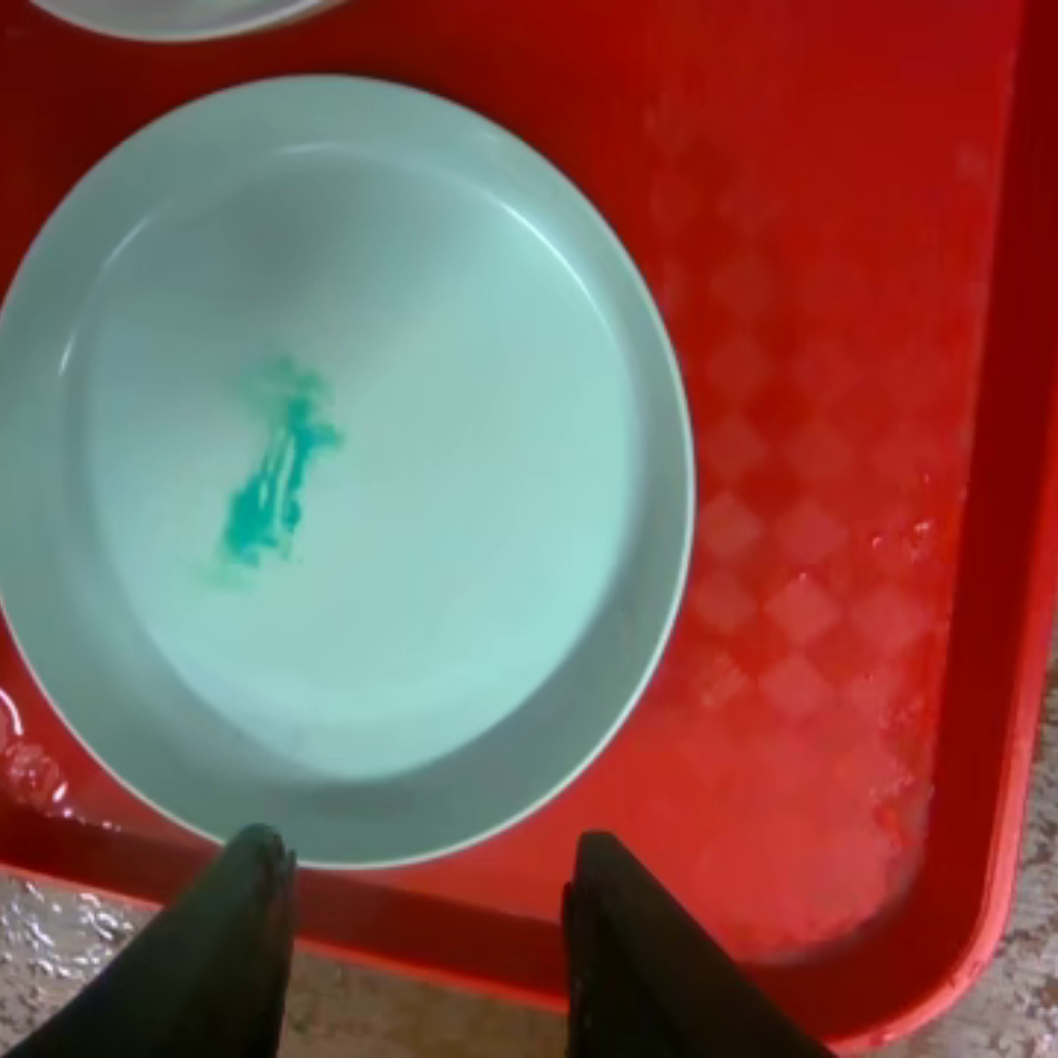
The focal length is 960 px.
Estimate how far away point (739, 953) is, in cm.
22.5
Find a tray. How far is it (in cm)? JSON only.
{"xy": [836, 160], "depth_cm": 20.0}
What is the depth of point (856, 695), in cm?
21.0
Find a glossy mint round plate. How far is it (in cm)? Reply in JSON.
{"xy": [333, 424], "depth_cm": 24.2}
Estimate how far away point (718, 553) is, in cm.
21.7
